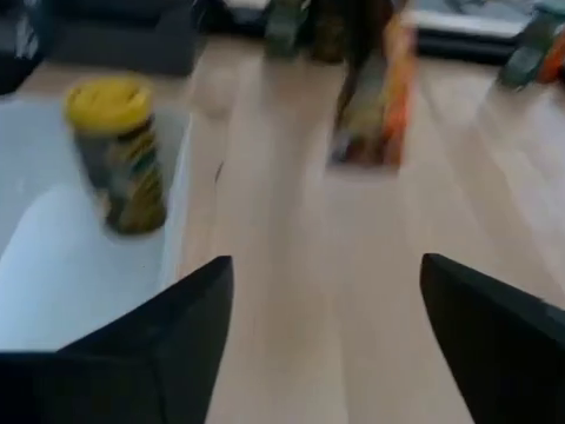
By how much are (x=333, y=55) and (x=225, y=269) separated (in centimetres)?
48.9

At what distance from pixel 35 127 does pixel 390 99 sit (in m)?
0.252

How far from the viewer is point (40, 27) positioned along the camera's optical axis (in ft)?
1.397

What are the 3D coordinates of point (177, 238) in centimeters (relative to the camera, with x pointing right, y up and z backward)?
(-7.9, -2.0, -28.8)

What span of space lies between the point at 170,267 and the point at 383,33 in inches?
7.75

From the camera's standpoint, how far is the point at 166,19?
410mm

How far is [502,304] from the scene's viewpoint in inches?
2.87

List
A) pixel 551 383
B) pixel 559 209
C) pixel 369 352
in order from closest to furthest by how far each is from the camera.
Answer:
pixel 551 383 → pixel 369 352 → pixel 559 209

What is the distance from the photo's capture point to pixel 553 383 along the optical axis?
6.0 centimetres

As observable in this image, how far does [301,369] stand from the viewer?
242 mm

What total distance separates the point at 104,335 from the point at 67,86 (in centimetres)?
44.7

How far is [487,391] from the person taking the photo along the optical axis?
7.7 centimetres

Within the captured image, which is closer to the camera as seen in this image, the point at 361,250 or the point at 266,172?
the point at 361,250

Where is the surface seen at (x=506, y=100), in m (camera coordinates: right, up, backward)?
(0.301, 0.149, -0.507)

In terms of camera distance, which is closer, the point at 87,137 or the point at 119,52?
the point at 87,137

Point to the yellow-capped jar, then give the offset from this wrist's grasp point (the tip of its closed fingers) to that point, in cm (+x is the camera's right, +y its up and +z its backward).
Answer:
[117,154], offset (-11.2, 5.3, -12.4)

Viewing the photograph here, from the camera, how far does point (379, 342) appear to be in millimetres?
259

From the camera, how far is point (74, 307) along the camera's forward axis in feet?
0.823
